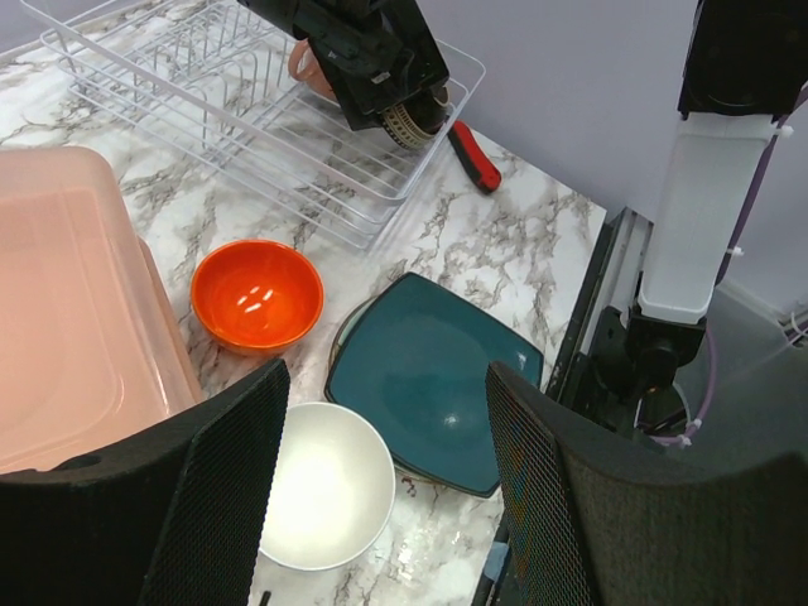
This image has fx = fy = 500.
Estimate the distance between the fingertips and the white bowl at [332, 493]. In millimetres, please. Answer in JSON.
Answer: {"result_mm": 295}
